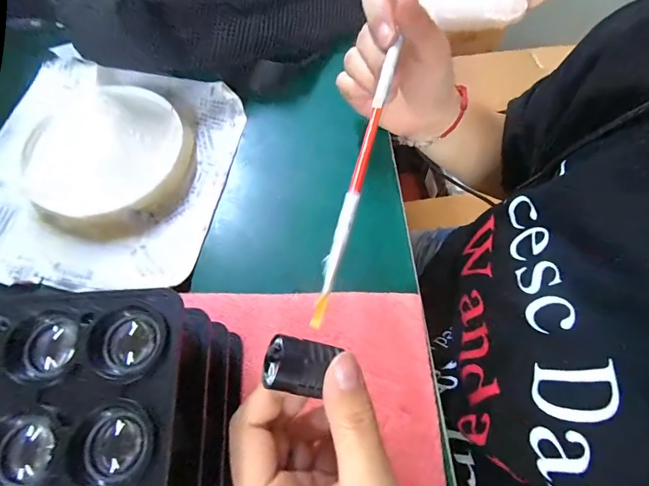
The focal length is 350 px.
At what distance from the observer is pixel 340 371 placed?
14.3cm

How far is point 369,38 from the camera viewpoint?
0.223m

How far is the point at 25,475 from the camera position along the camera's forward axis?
0.109 meters

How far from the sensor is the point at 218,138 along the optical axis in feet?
0.968

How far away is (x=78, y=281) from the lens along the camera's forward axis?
24.5cm

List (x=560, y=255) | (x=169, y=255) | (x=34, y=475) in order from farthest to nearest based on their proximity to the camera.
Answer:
(x=169, y=255) > (x=560, y=255) > (x=34, y=475)

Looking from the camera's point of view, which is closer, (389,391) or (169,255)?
(389,391)

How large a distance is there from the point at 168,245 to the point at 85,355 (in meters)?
0.144

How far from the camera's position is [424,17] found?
0.205 meters

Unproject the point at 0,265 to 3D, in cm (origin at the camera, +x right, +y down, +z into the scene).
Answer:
(-22.8, 1.6, 24.9)

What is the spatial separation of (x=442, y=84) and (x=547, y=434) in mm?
240

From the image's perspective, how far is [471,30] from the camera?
1035 millimetres

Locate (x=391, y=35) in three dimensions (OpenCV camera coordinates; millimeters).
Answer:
(39, -120, 205)

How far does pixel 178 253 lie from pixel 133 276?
3.3 cm

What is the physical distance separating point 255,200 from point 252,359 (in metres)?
0.126

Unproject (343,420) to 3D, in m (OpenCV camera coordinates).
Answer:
(0.007, 0.069, 0.138)

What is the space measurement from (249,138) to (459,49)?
1047mm

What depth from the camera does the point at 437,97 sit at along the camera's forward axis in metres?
0.279

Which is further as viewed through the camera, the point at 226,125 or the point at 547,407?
the point at 226,125

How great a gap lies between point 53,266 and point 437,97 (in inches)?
12.24

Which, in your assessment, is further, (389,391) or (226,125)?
(226,125)

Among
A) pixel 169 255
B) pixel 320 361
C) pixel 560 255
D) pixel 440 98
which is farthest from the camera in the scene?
pixel 440 98

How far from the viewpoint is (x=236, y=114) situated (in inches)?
12.00
